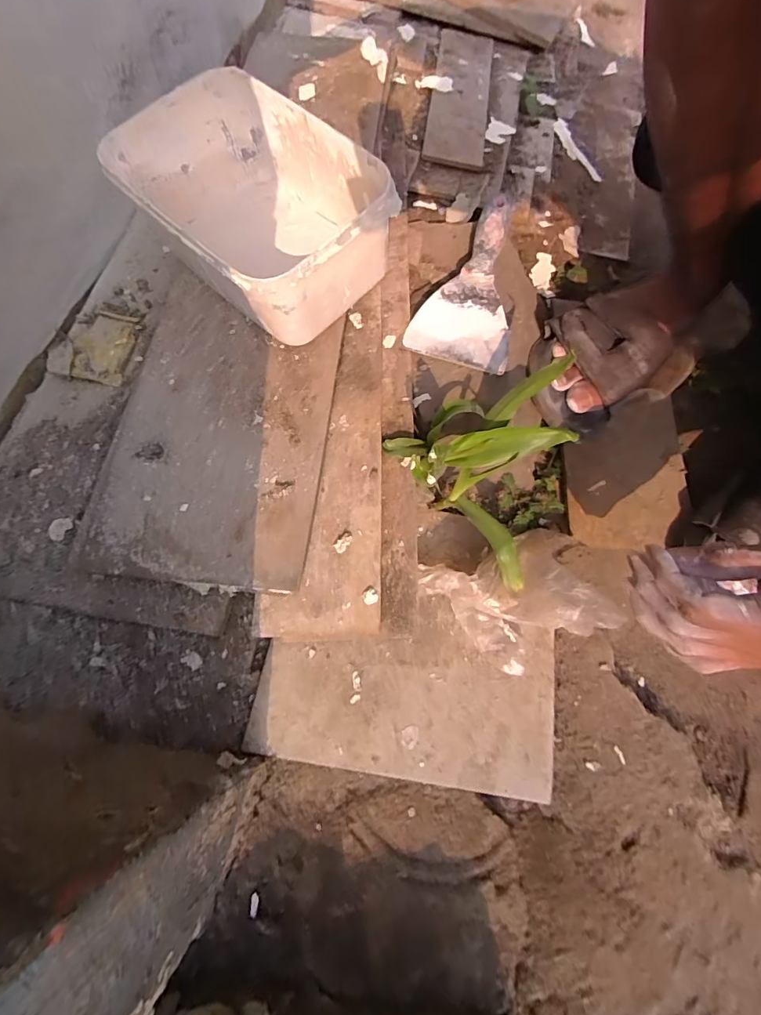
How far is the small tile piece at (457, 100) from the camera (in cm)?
61.6
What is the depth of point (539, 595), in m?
0.362
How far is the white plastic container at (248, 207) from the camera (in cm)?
36.7
